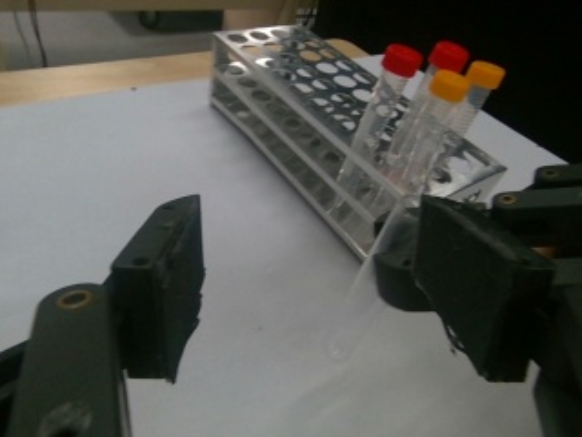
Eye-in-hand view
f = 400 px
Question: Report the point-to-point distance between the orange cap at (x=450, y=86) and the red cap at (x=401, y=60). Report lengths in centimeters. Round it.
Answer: 3

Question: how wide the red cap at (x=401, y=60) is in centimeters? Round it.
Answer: 2

